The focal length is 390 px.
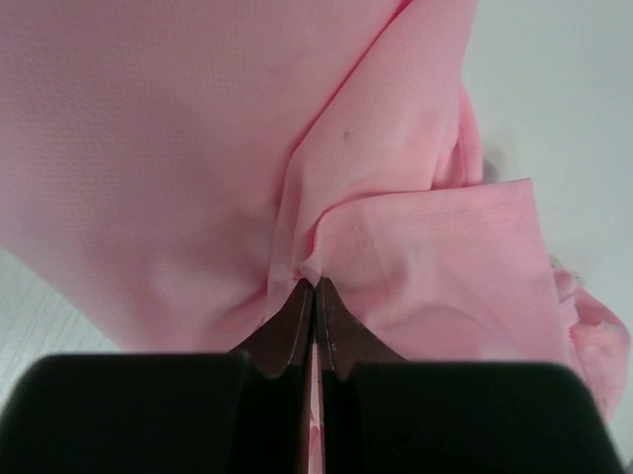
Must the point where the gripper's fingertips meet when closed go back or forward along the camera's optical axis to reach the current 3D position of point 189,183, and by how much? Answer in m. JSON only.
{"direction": "back", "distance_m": 0.025}

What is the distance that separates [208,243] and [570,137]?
20.5 centimetres

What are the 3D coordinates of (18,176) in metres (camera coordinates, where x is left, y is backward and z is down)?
(0.080, -0.102, -0.018)

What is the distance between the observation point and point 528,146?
204mm

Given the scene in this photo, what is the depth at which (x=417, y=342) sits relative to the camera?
160 millimetres

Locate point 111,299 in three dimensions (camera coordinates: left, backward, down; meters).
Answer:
(0.070, -0.130, 0.019)

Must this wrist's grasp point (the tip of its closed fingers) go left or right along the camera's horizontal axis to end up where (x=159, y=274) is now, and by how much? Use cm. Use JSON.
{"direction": "left", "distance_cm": 5.3}

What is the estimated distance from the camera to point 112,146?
10.9 cm

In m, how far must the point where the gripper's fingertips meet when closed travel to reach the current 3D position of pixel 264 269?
0.021

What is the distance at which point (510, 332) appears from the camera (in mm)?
177

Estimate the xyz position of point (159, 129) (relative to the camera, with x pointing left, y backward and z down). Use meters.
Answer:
(0.046, -0.112, -0.033)

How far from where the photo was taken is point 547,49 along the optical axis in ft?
0.616

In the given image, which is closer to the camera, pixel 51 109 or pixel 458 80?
pixel 51 109

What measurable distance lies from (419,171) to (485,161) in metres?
0.069

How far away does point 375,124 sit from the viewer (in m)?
0.126

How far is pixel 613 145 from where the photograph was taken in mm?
231

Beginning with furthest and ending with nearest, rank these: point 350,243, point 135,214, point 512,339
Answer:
point 512,339
point 350,243
point 135,214

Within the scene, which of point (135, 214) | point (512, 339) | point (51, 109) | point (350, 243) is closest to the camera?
point (51, 109)

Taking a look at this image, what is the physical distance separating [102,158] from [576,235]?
0.267m

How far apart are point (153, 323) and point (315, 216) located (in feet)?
0.231

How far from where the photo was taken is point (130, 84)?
104 millimetres

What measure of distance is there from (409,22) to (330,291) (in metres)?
0.087

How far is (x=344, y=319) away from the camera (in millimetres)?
101

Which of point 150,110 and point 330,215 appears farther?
point 330,215

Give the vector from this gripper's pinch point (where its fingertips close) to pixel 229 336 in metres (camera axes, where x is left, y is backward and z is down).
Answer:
(0.034, -0.006, 0.020)

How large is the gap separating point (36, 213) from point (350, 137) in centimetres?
9.6

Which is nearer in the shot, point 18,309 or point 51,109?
point 51,109
